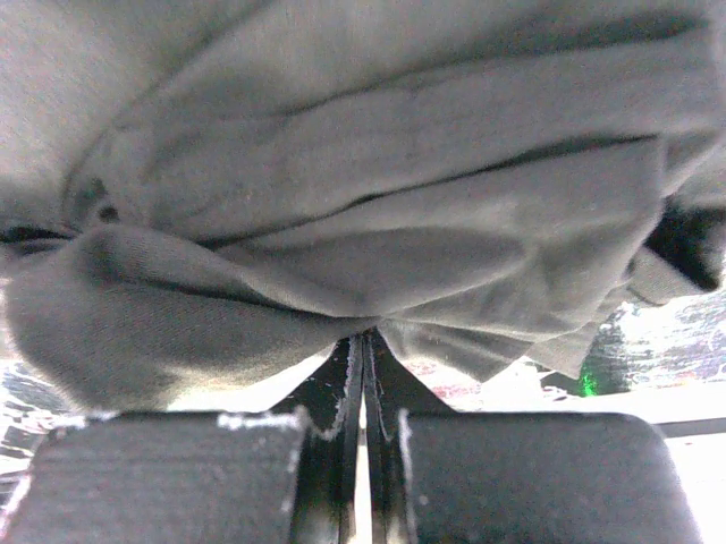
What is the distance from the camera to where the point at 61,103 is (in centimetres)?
10.9

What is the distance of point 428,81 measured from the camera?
10.0cm

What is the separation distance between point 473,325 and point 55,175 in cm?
12.8

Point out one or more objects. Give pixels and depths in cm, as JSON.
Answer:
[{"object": "shirt", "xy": [342, 170], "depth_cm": 10.0}]

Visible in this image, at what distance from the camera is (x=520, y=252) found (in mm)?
111

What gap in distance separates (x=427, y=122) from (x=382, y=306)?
0.045 metres

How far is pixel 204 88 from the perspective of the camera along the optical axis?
10.3cm

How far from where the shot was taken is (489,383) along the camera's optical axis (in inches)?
9.58

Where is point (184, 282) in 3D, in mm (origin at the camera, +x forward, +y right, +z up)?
(107, -44, -1)

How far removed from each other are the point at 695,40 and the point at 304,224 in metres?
0.092

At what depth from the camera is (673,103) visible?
0.274 feet

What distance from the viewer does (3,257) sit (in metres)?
0.133

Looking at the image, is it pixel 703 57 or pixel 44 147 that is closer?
pixel 703 57

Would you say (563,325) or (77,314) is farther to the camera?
(563,325)

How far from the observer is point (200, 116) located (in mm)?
107

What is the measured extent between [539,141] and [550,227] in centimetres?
1.9

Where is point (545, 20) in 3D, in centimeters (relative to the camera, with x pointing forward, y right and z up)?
(9.5, 3.8, 5.5)
